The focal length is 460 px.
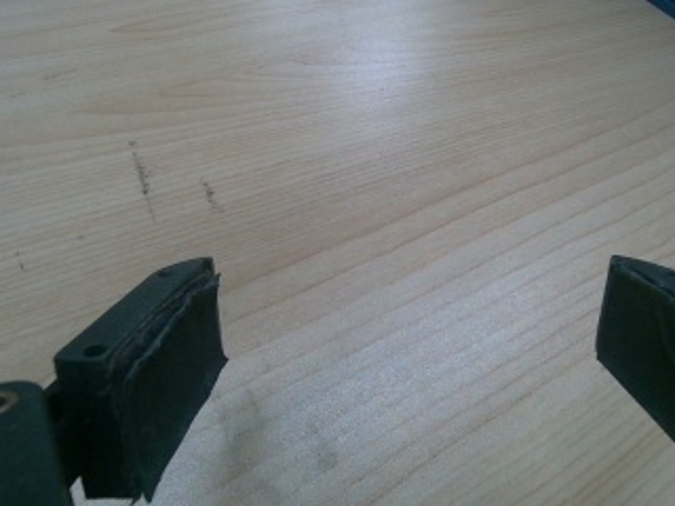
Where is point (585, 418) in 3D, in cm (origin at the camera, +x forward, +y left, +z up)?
(13.3, -7.4, -5.0)

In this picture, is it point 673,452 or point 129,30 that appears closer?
point 673,452

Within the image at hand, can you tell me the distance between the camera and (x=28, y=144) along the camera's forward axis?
0.18 m

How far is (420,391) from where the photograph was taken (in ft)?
0.44

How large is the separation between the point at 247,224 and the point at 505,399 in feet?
0.34

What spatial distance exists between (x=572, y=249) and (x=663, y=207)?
0.05 metres

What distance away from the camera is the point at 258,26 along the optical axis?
0.23 m

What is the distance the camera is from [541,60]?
234 millimetres

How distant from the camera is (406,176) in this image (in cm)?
18.3

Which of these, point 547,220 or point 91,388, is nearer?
point 91,388

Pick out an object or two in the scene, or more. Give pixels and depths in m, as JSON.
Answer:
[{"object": "tabletop", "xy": [387, 135], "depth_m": 0.195}]

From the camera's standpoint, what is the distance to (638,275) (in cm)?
8.3

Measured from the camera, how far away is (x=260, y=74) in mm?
212

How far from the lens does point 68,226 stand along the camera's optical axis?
16.0cm

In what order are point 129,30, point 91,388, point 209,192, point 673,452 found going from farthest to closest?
point 129,30, point 209,192, point 673,452, point 91,388

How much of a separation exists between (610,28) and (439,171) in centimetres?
16.9

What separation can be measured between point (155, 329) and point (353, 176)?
0.398ft

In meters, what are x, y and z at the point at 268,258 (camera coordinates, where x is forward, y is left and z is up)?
(0.158, 0.023, -0.002)
